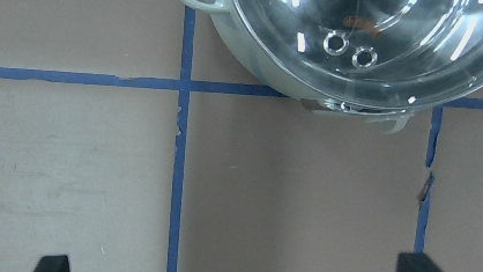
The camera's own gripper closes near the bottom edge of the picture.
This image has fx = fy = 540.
does the gripper need to shift left to line up with the lid at (383,7)
Reply YES or NO.
NO
In the hand cam, gripper up or down to aim squarely at the lid at (383,7)?
Up
What depth would a depth sensor at the camera report for the lid at (383,7)?
44.5 centimetres
